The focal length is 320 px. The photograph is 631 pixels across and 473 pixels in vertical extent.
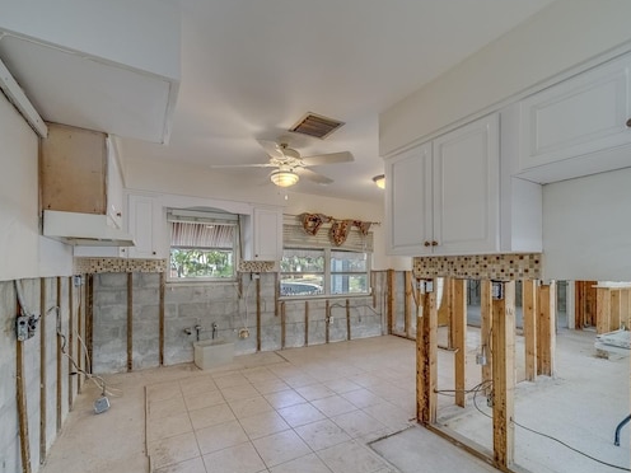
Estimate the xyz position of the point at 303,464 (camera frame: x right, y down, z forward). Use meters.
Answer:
(-0.09, 1.62, 2.20)

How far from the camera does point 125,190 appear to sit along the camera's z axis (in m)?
3.87

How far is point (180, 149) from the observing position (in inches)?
143

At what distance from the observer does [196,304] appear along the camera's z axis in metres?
4.59

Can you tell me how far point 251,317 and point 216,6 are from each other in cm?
425

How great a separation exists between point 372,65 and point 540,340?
12.7ft

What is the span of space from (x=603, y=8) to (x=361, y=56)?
1.14 metres

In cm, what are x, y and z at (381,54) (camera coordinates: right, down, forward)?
(40, -113, 201)

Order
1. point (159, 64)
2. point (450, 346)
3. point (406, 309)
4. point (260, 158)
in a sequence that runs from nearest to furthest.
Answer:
1. point (159, 64)
2. point (260, 158)
3. point (450, 346)
4. point (406, 309)

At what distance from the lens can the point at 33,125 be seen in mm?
1765

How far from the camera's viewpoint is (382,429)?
2.68 metres

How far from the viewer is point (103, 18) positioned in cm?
138

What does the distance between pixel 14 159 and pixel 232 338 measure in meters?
3.82

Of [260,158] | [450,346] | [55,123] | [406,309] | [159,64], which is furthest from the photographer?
[406,309]

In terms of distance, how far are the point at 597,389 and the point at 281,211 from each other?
4.47 meters

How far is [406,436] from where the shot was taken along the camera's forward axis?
255cm

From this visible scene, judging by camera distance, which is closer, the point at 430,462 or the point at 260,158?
the point at 430,462

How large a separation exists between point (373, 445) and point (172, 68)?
285cm

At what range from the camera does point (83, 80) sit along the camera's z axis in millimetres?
1528

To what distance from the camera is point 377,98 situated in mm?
2519

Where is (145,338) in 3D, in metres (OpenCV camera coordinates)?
(-2.33, 1.41, 4.21)

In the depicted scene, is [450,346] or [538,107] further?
[450,346]

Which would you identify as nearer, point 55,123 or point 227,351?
point 55,123
